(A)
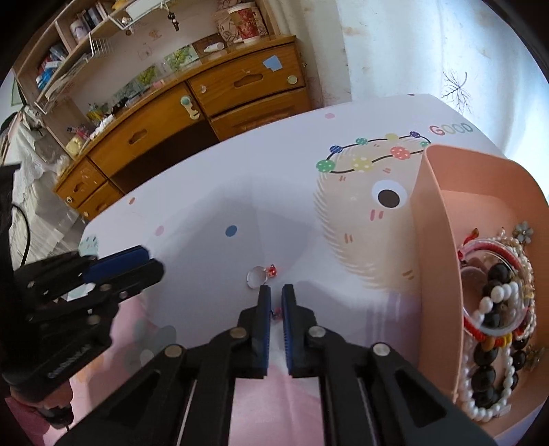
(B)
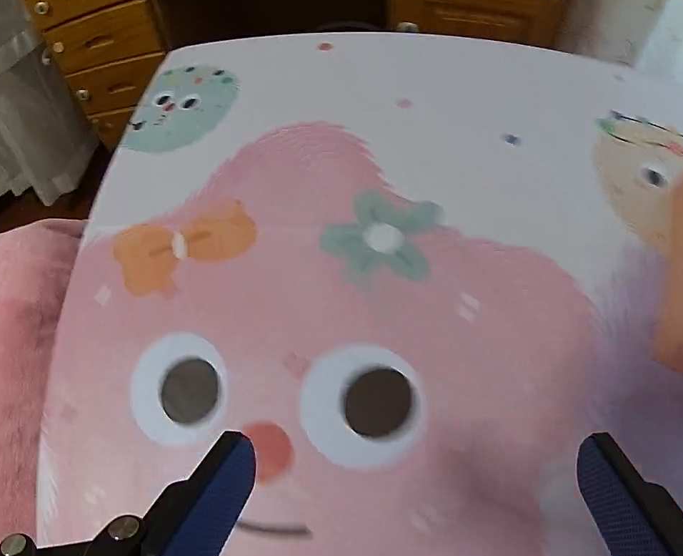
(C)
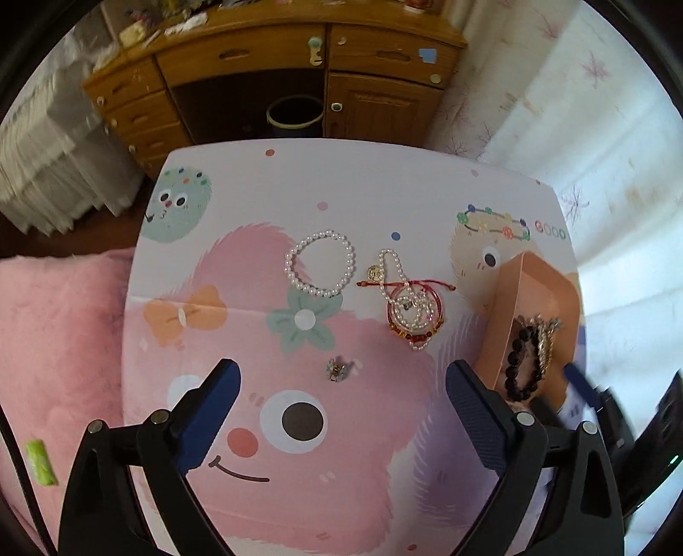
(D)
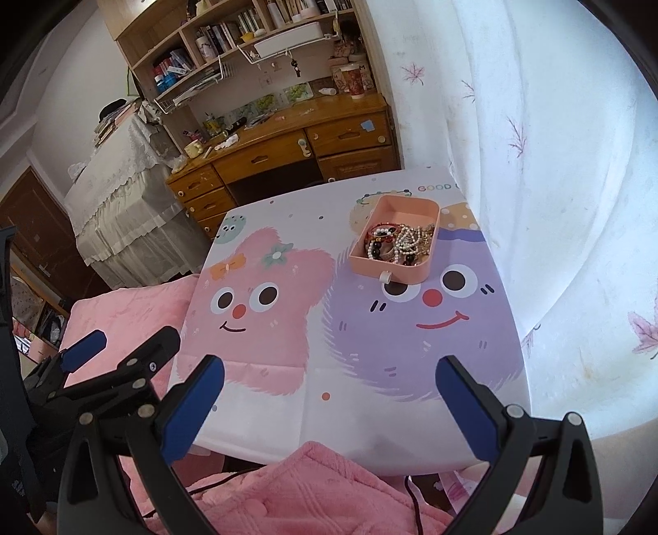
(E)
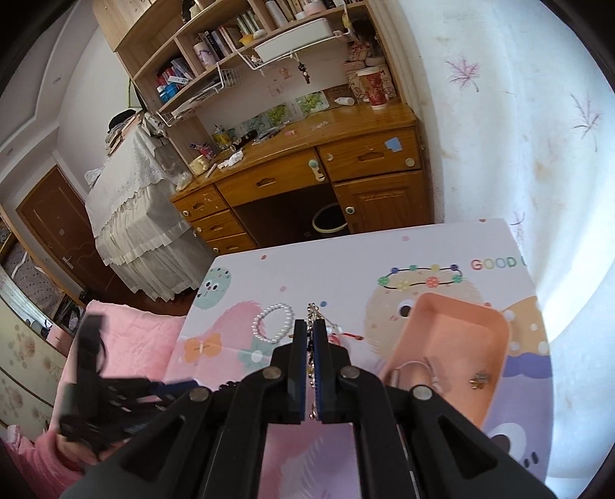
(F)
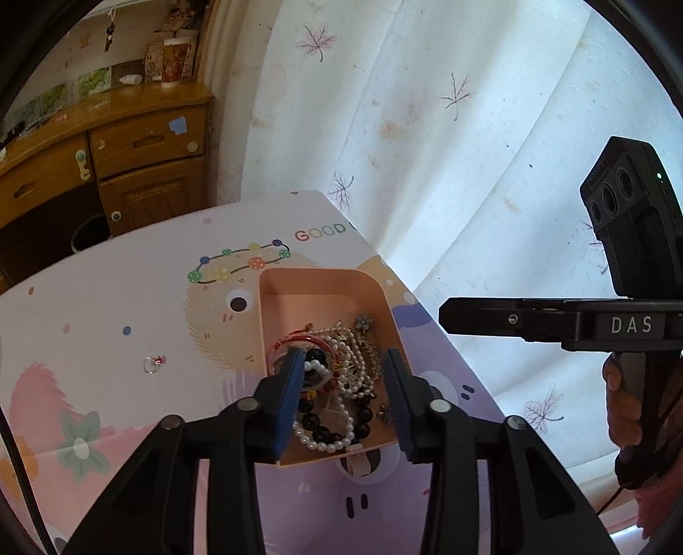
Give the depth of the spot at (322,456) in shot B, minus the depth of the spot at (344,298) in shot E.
-13.5 cm
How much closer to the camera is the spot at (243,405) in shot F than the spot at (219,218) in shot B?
22.4 cm
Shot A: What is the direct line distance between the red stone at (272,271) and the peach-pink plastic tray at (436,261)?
10.2 cm
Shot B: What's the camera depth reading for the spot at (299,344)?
25.4 cm
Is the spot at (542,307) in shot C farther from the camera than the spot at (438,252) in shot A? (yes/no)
Yes
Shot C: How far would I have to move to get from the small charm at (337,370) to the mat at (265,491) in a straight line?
16.4 cm
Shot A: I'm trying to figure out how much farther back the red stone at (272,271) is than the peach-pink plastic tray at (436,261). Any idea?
5.1 cm
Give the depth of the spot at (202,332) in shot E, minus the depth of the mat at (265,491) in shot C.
21.6 cm
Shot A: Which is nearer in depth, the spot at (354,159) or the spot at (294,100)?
The spot at (354,159)
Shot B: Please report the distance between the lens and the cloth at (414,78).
35.2 cm
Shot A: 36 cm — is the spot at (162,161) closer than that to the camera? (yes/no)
No
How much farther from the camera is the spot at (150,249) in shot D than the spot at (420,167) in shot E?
73.2 cm
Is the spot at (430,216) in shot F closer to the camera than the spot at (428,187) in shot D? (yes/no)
Yes
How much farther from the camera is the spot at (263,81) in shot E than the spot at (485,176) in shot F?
70.5 cm
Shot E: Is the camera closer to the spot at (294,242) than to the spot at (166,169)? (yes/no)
No
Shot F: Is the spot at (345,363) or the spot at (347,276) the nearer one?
The spot at (345,363)
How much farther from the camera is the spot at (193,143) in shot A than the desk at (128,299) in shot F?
47.4 cm
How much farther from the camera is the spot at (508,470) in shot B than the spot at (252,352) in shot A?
13.7 cm
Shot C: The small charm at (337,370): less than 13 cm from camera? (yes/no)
No
